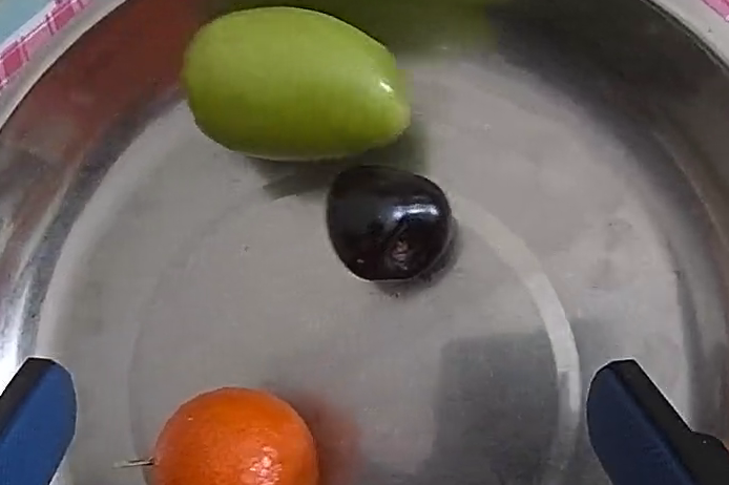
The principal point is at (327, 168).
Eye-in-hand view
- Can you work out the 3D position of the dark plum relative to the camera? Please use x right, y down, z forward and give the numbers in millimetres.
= (13, 8, 130)
